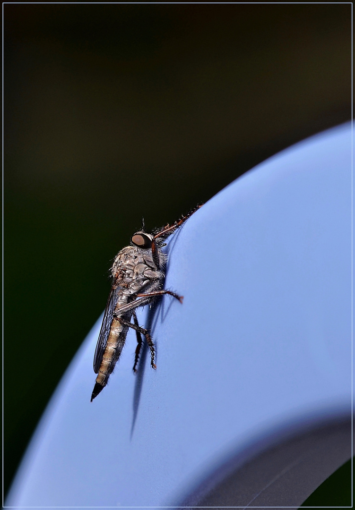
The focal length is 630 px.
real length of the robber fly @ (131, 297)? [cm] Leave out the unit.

2.1

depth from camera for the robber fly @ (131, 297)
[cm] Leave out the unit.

6.1

